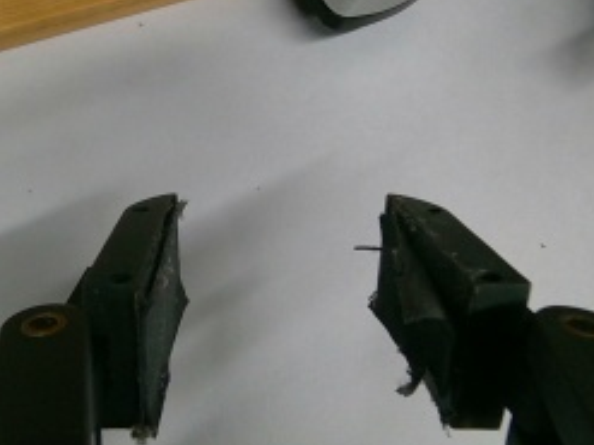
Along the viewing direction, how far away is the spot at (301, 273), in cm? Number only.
16.0

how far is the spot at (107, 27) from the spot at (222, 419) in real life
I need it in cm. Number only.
12.1

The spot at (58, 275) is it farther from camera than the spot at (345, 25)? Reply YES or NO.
NO

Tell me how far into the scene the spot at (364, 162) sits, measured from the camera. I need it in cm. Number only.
18.1

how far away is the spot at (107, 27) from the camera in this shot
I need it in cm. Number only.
15.6

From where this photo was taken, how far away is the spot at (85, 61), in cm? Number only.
15.0

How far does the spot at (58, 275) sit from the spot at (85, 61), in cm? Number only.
6.5

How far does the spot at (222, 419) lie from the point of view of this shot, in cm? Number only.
13.9

